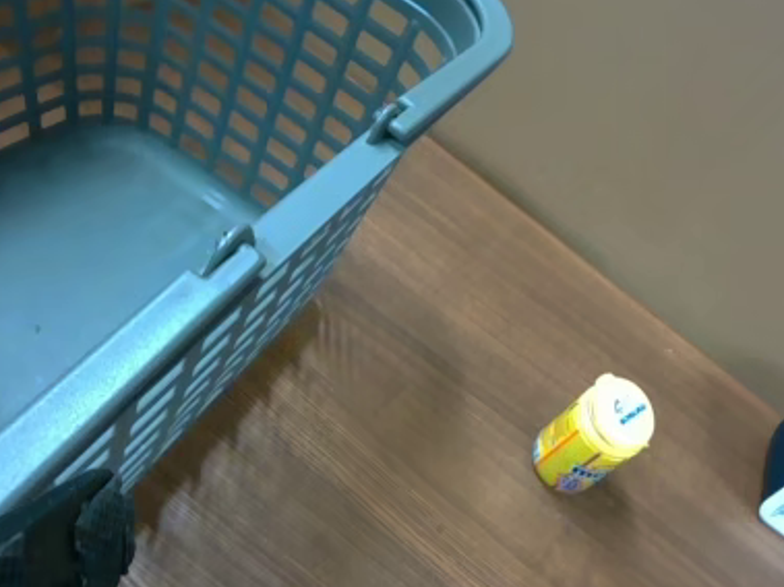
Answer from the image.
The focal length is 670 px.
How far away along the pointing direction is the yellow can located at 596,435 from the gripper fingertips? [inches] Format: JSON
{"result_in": 12}
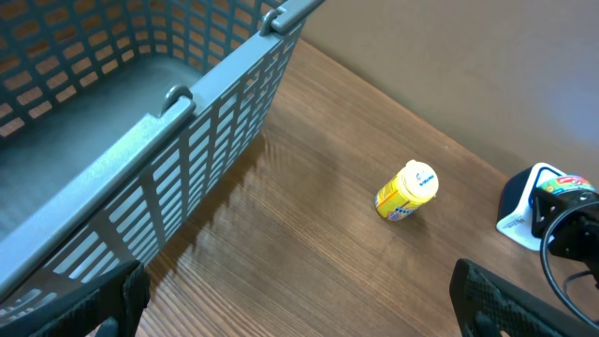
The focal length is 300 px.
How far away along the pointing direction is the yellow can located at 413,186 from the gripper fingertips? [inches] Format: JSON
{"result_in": 11}
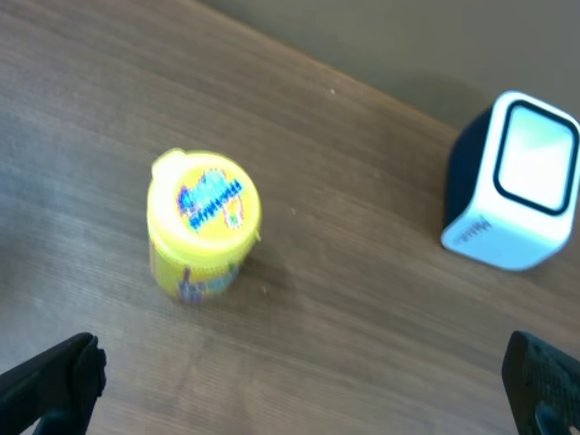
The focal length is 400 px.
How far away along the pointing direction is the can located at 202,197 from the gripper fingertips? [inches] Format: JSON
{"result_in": 4}
